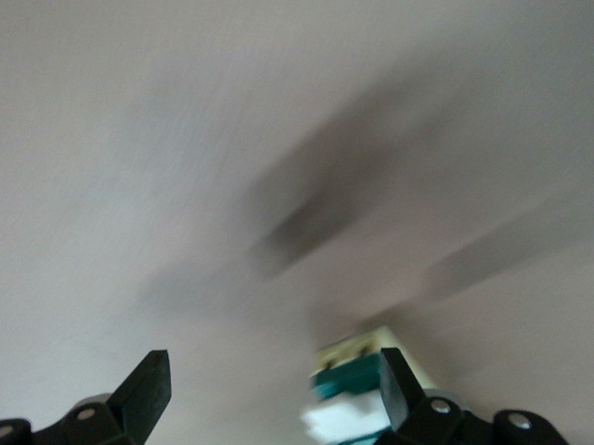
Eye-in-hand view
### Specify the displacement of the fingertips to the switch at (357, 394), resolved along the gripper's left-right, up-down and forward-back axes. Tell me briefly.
40 millimeters right, 27 millimeters down and 11 millimeters forward.

